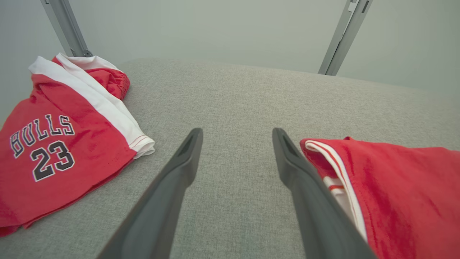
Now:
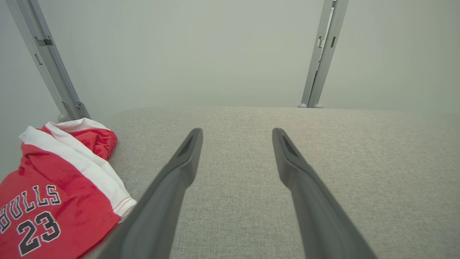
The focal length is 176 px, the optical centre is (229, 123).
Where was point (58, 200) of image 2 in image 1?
[71, 131]
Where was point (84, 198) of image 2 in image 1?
[99, 132]
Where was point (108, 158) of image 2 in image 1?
[122, 99]
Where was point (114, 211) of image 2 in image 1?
[130, 147]
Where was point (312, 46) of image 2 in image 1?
[341, 9]
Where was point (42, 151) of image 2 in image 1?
[54, 81]
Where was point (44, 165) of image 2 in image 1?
[56, 95]
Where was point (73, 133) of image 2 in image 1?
[85, 70]
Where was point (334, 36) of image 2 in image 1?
[367, 1]
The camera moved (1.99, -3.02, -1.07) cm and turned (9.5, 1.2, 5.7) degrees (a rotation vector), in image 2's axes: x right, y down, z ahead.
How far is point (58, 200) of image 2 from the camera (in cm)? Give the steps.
In image 1: (71, 131)
Lens distortion: too large to triangulate
Estimated depth ~ 18.1 cm
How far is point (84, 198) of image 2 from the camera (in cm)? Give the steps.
In image 1: (99, 132)
Lens distortion: too large to triangulate
Estimated depth ~ 19.8 cm
